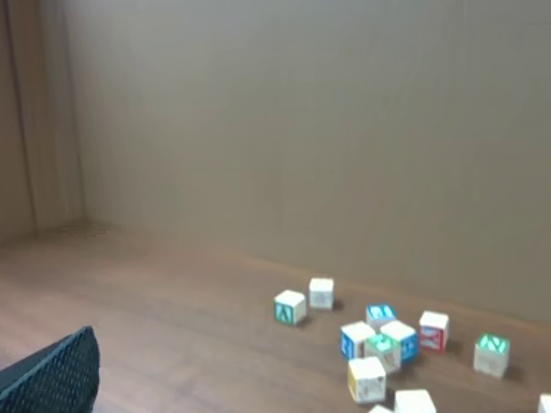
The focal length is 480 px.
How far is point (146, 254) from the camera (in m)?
0.847
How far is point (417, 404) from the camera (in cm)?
41.6
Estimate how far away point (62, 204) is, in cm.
103.9
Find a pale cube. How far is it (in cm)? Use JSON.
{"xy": [367, 370], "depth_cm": 46.4}
